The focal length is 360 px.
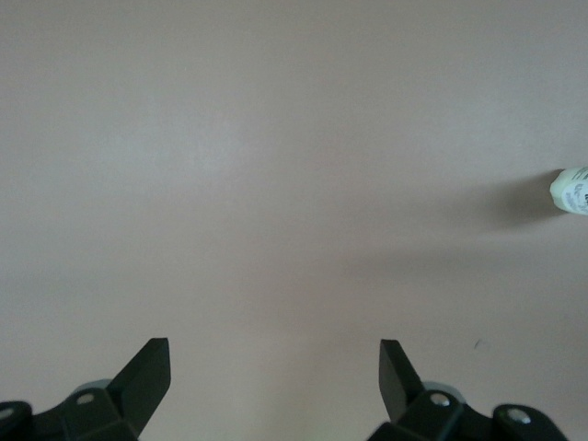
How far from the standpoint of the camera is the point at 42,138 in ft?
1.960

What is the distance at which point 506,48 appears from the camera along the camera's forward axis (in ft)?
1.823

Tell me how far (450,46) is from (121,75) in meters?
0.530

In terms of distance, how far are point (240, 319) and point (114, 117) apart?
402 millimetres

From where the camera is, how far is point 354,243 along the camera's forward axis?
23.74 inches

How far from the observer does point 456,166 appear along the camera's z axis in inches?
22.88

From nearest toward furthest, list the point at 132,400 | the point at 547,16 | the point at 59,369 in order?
1. the point at 132,400
2. the point at 547,16
3. the point at 59,369

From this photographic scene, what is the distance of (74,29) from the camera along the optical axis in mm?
574

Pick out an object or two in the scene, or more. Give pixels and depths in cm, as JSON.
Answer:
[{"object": "can", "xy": [570, 191], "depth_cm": 52.4}]

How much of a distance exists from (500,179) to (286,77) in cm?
38.6

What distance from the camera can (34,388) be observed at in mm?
658

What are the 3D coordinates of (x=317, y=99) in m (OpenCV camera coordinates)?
(0.037, -0.194, 0.575)

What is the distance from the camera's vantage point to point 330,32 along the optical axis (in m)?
0.562

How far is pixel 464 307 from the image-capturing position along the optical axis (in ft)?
2.005

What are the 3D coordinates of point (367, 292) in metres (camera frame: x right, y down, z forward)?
(0.127, 0.124, 0.613)

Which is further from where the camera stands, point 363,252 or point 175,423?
point 175,423

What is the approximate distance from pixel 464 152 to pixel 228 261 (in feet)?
1.416
